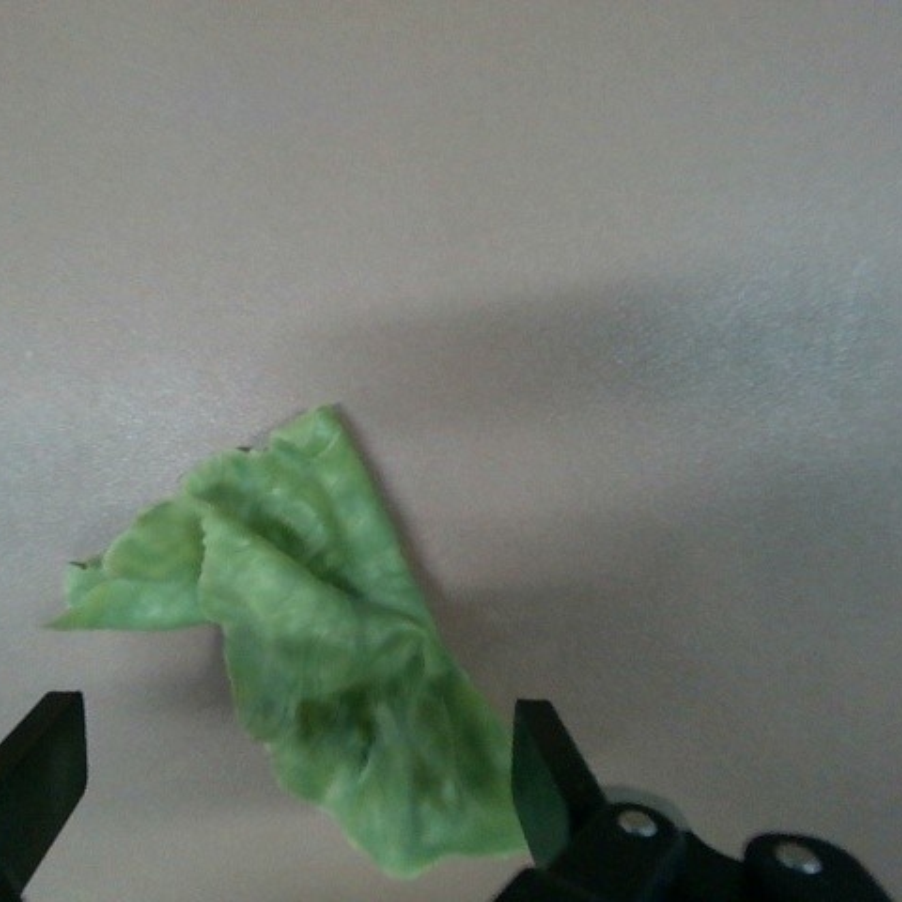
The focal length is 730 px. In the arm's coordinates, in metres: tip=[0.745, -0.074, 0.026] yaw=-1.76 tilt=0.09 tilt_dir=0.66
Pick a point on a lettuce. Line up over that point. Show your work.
Lettuce: at (303, 641)
Where the gripper would land: (305, 719)
Gap right in the picture ≈ 0.000 m
Gap up in the picture ≈ 0.019 m
Picture right, in the arm's axes = (cos(yaw), sin(yaw)) = (cos(-1.76), sin(-1.76)) = (-0.188, -0.982)
Picture up, in the arm's axes = (-sin(yaw), cos(yaw)) = (0.982, -0.188)
Move = gap right * picture right + gap up * picture up = 0.000 * (-0.188, -0.982) + 0.019 * (0.982, -0.188) = (0.019, -0.004) m
New position = tip + move = (0.745, -0.074) + (0.019, -0.004) = (0.764, -0.078) m
Distance to move = sqrt(0.019^2 + (-0.004)^2) = 0.019 m
Lined up to begin with (within 0.02 m)? 0.019 < 0.02, so yes
